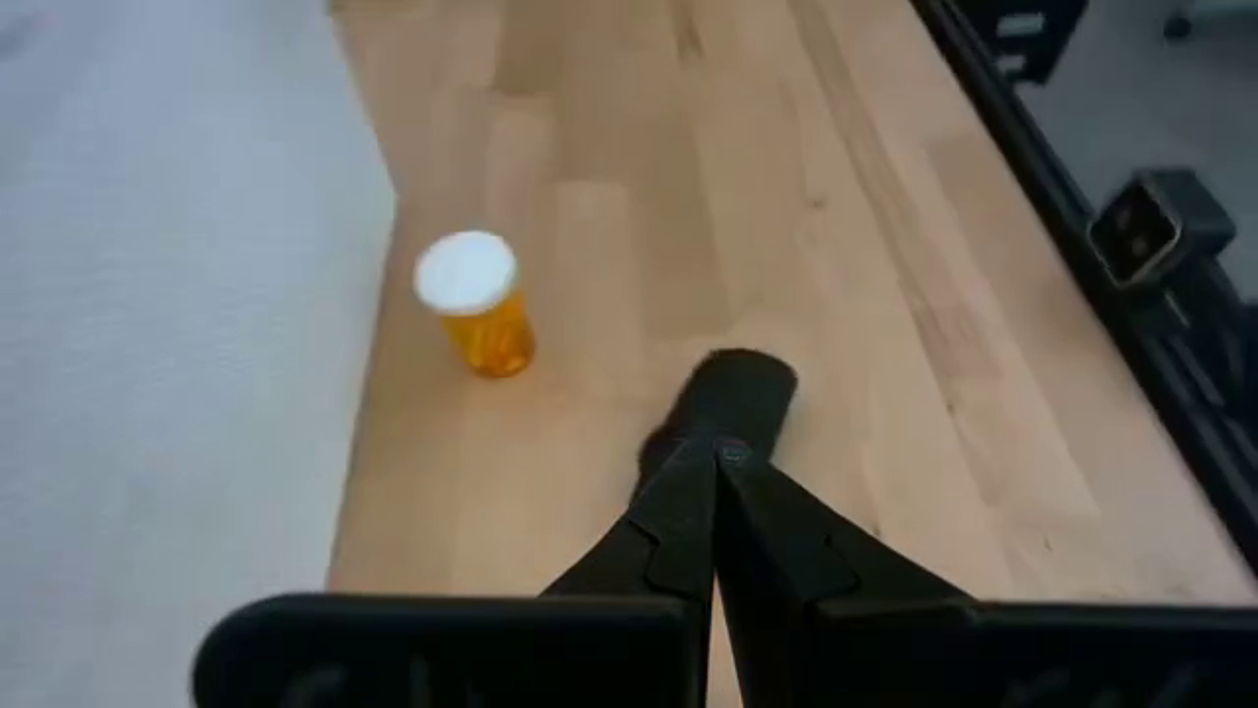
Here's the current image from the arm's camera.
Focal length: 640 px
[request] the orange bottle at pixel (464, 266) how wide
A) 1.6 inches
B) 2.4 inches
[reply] A)
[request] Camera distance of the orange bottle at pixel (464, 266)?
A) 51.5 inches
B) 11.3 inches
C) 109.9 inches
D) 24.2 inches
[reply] B)
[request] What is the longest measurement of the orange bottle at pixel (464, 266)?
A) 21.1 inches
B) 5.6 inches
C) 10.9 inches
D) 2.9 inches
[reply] D)
